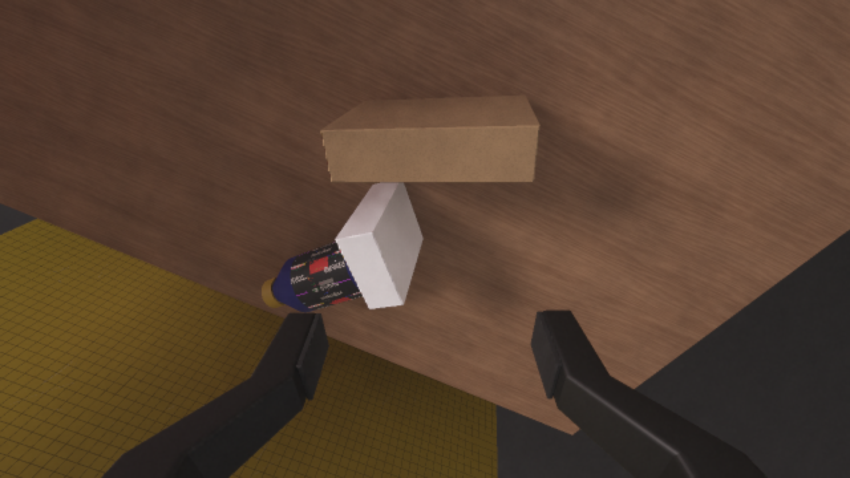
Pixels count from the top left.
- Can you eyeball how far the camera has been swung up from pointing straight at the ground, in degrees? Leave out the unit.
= 33
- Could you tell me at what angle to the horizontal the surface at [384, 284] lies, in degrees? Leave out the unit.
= 1
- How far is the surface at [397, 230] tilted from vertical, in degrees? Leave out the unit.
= 0
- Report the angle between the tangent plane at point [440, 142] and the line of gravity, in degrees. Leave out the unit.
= 90
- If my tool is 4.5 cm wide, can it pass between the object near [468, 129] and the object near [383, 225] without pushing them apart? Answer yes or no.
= no
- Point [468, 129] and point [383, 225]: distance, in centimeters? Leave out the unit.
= 9.2
